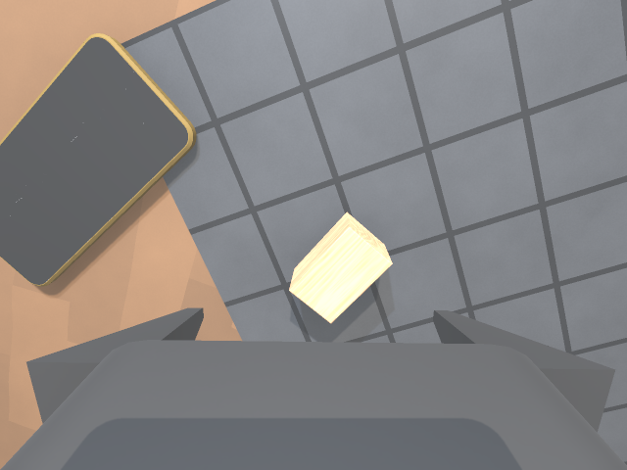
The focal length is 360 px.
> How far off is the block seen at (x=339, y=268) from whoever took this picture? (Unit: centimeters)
18.3 cm
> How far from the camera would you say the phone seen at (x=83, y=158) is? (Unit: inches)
7.7 in
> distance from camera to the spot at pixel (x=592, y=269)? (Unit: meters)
0.209 m
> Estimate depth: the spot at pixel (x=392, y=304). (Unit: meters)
0.222 m
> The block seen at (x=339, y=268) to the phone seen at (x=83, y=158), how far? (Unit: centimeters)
15.1 cm
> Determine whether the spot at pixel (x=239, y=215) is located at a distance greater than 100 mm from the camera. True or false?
true
